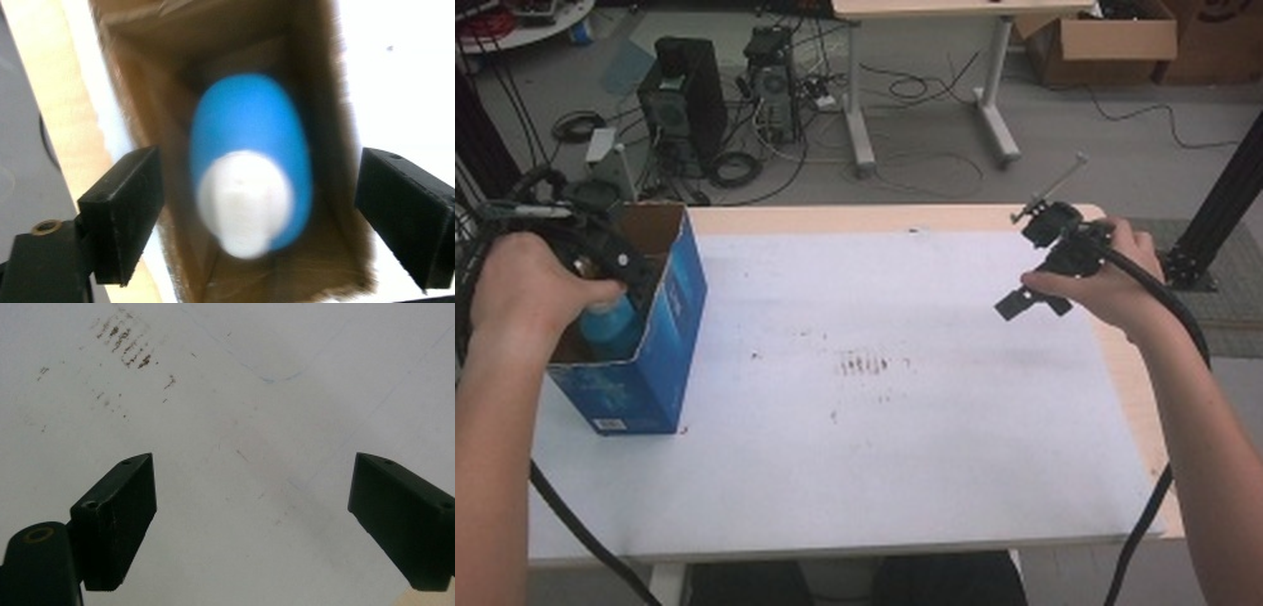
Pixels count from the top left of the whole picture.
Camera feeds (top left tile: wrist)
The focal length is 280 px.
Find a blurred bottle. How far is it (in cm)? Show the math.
Position in the image: (251, 125)
Opposite edges: (235, 74), (266, 253)
Span in pixels = sqrt((266 - 235)**2 + (253 - 74)**2) = 182 px
Real span ~ 8.8 cm
Distance from the camera = focal length * real span / span in pixels = 280 * 8.8 / 182 = 13.5 cm
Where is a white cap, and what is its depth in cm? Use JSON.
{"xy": [245, 209], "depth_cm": 12.1}
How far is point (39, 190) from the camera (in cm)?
110.8
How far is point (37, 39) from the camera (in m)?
0.317
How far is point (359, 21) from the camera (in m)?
0.252
